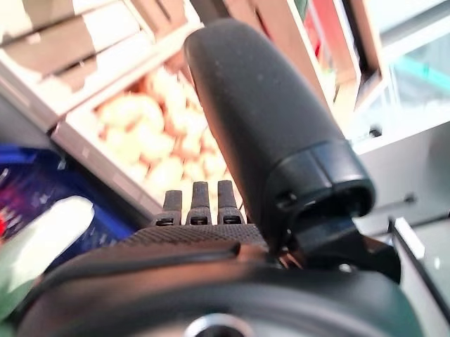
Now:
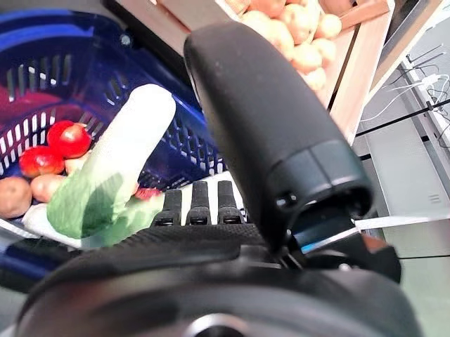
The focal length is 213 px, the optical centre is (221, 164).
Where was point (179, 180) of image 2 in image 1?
hidden
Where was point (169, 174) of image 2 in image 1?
hidden
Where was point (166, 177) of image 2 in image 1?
hidden
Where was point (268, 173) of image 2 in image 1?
on the gripper
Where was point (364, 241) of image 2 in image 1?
on the gripper
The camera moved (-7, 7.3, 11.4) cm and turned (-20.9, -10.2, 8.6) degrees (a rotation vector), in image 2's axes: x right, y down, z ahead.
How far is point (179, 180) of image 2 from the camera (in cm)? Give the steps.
Match in image 1: hidden, so can't triangulate
Estimated depth ≈ 45.6 cm
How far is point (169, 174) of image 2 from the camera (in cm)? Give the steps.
Match in image 1: hidden, so can't triangulate
Estimated depth ≈ 44.9 cm
